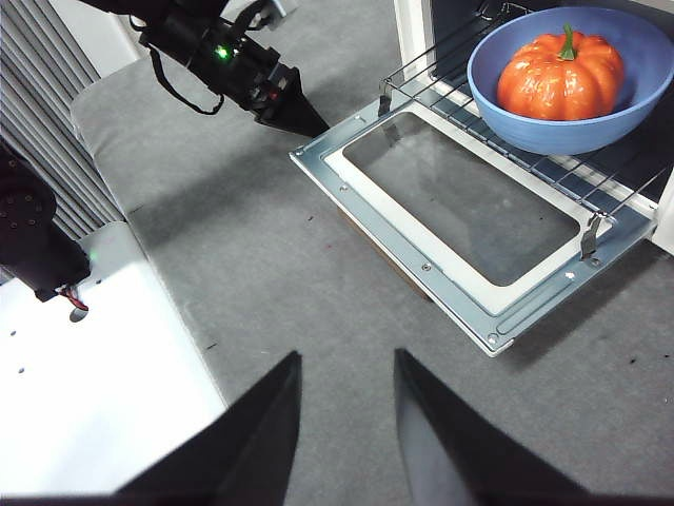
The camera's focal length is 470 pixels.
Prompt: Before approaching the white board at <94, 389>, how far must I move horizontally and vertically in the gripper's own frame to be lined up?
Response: Left: 21.8 cm, then down: 19.0 cm.

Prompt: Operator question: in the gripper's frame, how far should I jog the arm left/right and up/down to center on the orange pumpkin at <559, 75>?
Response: Right: 14.4 cm, then up: 6.6 cm.

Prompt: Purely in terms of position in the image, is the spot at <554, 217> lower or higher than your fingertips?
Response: Higher.

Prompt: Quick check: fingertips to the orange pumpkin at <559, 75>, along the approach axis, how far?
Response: 24.0 cm.

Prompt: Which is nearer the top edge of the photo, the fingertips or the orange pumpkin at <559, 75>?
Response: The orange pumpkin at <559, 75>.

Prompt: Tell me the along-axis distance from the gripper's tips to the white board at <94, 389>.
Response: 24.0 cm.

